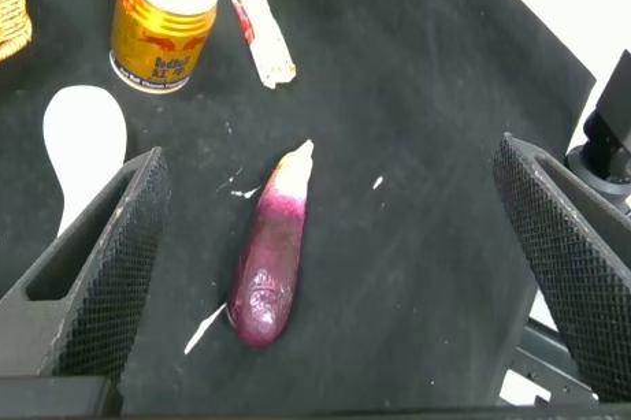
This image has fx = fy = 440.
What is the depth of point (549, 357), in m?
0.45
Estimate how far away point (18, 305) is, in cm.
7.1
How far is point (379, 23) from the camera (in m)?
0.50
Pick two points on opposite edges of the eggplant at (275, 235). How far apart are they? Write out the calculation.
True size ~ 14.5 cm
Edges: (253, 345), (292, 152)
Apparent size = sqrt((292 - 253)**2 + (345 - 152)**2) = 197 px
